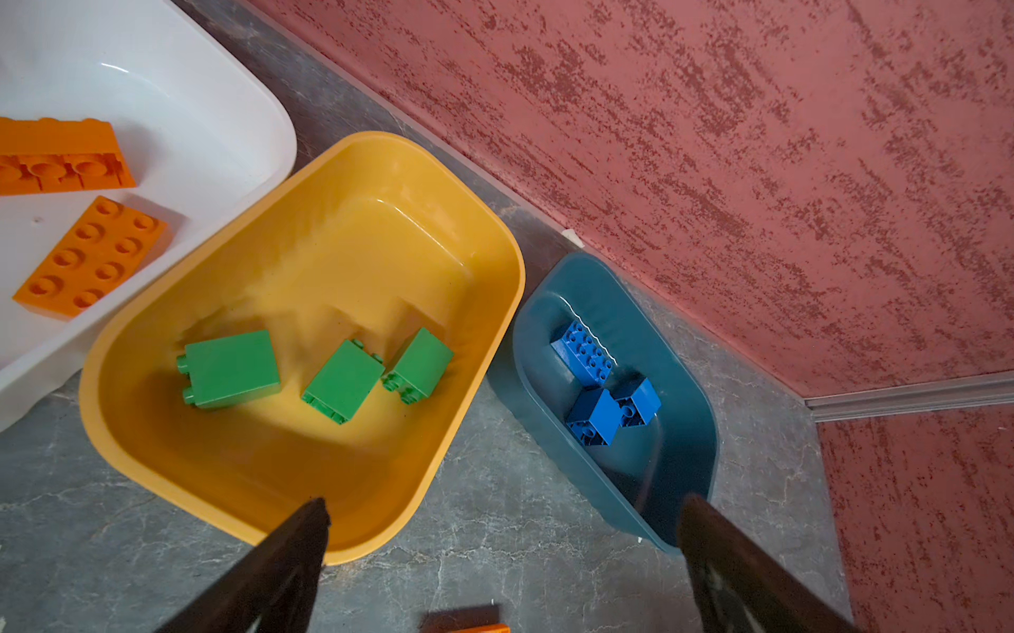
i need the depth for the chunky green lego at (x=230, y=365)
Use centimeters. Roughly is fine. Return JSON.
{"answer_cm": 20}
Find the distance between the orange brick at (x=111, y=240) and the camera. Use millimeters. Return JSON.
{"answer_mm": 194}
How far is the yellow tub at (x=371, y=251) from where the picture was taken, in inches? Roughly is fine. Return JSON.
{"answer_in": 12}
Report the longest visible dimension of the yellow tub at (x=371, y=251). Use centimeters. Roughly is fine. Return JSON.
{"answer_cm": 24}
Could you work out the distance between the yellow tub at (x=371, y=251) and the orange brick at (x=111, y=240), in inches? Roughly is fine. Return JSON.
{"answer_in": 6}
